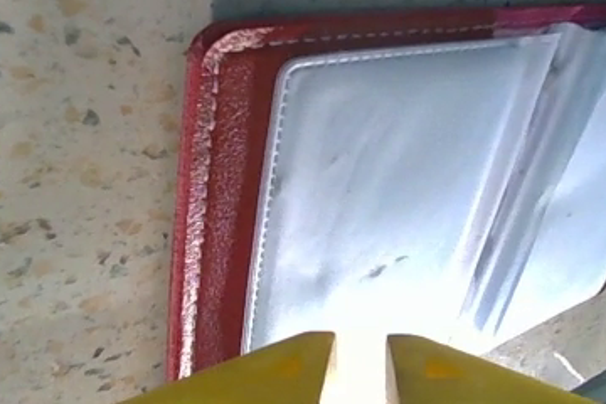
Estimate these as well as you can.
1. Am I, at my fingertips, closer than 2 centimeters to the red card holder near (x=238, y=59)? Reply YES or NO.
NO
